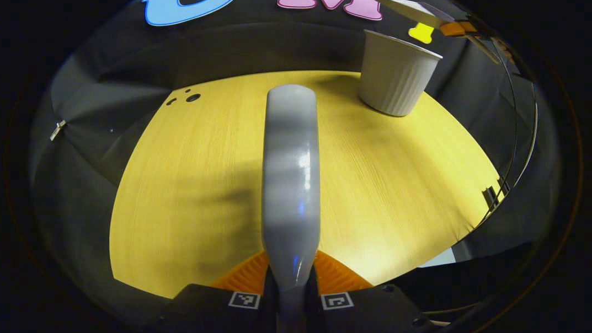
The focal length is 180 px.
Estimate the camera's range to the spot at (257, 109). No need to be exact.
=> Around 45 cm.
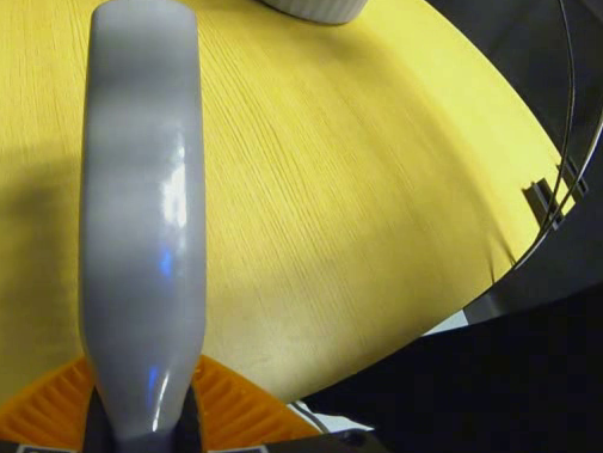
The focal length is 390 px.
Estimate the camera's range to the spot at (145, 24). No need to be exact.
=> Around 10 cm.
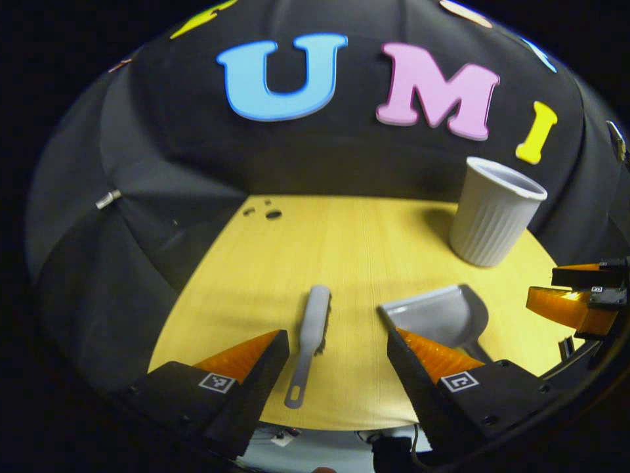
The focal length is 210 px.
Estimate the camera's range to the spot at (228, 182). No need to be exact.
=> Around 68 cm.
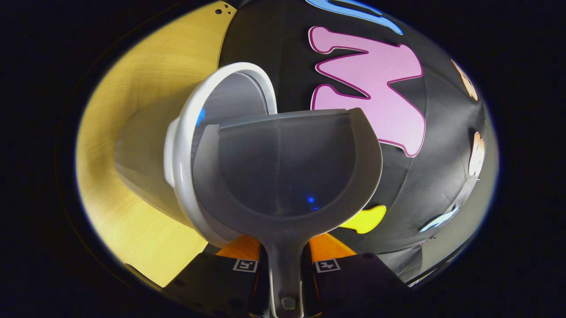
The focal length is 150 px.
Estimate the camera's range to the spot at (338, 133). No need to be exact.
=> Around 15 cm.
